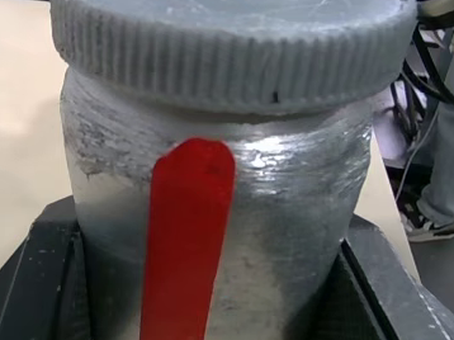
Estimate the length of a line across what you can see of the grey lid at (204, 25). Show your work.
Physical size: about 4.4 cm
Edges: (52, 20), (411, 34)
Size in pixels = sqrt((411 - 52)^2 + (34 - 20)^2) = 359 px
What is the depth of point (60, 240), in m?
0.072
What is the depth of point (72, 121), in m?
0.066
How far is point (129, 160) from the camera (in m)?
0.061
